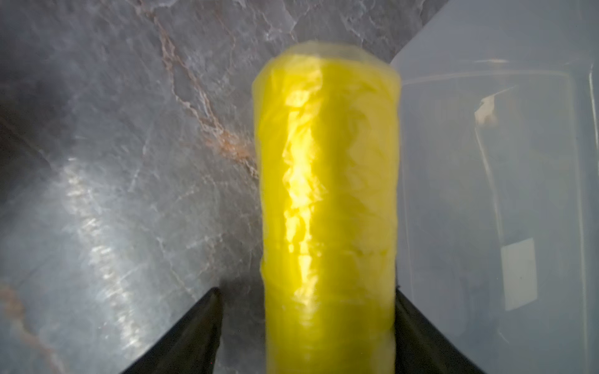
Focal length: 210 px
For the hand to aim right at the yellow roll at [327, 91], up or down according to its camera?
[A] down [B] up
[B]
